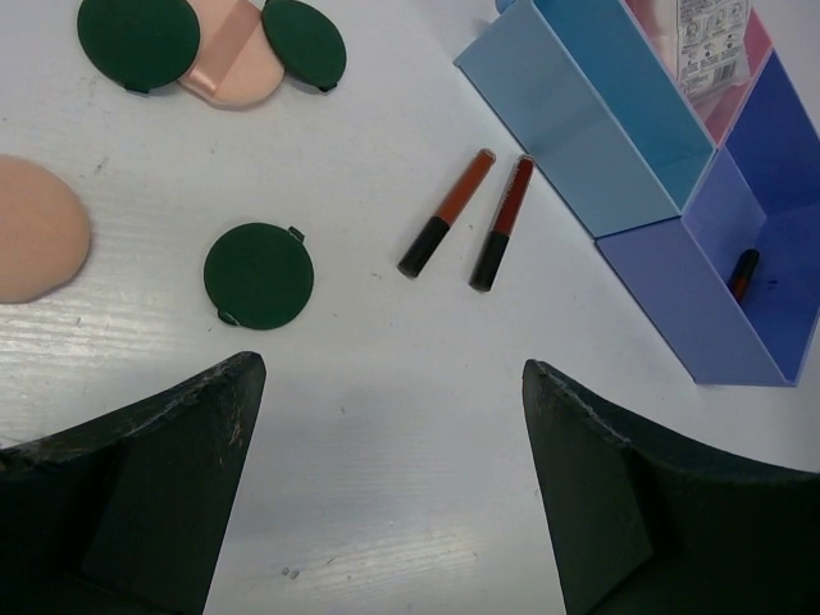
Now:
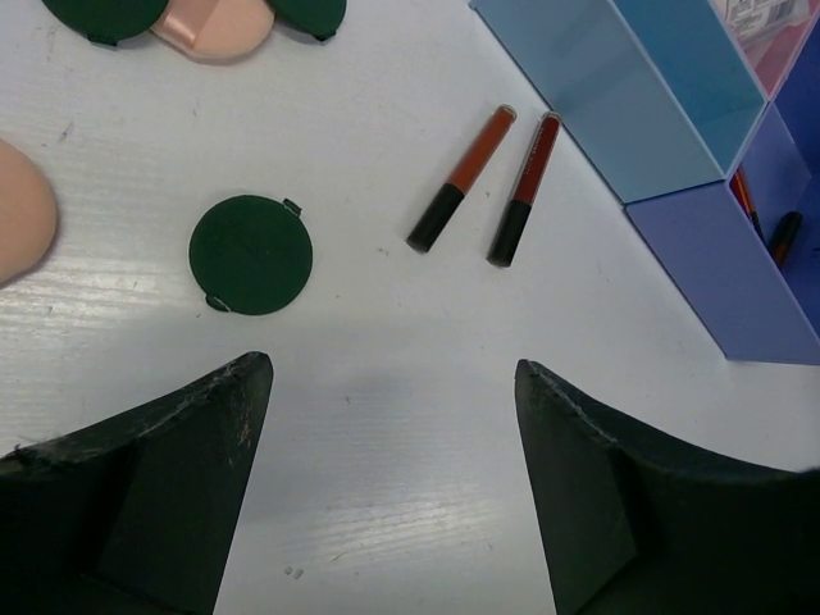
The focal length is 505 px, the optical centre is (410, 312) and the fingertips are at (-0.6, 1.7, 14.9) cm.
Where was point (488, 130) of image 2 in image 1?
[471, 170]
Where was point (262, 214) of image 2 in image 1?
[269, 239]
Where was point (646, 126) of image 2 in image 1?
[610, 168]
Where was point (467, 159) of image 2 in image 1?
[452, 195]
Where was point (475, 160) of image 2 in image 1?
[460, 197]
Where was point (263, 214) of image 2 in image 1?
[270, 239]
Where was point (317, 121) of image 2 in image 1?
[319, 160]
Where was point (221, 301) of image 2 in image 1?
[231, 316]
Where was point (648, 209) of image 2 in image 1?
[617, 242]
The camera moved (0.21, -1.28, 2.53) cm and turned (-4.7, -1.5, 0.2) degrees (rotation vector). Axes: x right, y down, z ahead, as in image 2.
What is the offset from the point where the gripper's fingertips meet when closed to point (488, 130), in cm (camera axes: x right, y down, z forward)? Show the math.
Match in image 1: (471, 170)
Lens distortion: small
Without the rotation = (471, 170) rotated by (4.7, 1.5, -0.2) degrees = (486, 123)
Parallax in y = 123 - 130 = -7 px, too small to triangulate
Depth by eye ~ 28.4 cm
Right of the camera = (x - centre x) * depth / focal length = (488 - 410) * 28.4 / 505 = 4.4 cm
Down from the camera = (y - centre y) * depth / focal length = (130 - 312) * 28.4 / 505 = -10.2 cm
Offset = (right, down, depth) - fingertips = (4.4, -10.2, 28.4) - (-0.6, 1.7, 14.9) = (5.0, -11.9, 13.5) cm
If I closed now, would that point be between the fingertips? no
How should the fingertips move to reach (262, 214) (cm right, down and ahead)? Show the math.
Match in image 1: (269, 239)
Lens distortion: small
Without the rotation = (269, 239) rotated by (4.7, 1.5, -0.2) degrees = (281, 197)
Parallax in x = 281 - 262 = 19 px
Pixels from centre = 281 - 410 = -129 px
Depth = (focal length * move right - pixels from centre * move ahead) / parallax = (505 * 0.21 - (-129) * 2.53) / 19 = (106.05 - (-326.37)) / 19 = 432.42 / 19 = 22.8 cm
Right of the camera = (x - centre x) * depth / focal length = (262 - 410) * 22.8 / 505 = -6.7 cm
Down from the camera = (y - centre y) * depth / focal length = (214 - 312) * 22.8 / 505 = -4.4 cm
Offset = (right, down, depth) - fingertips = (-6.7, -4.4, 22.8) - (-0.6, 1.7, 14.9) = (-6.1, -6.1, 7.9) cm
If I closed now, would that point be between the fingertips? no
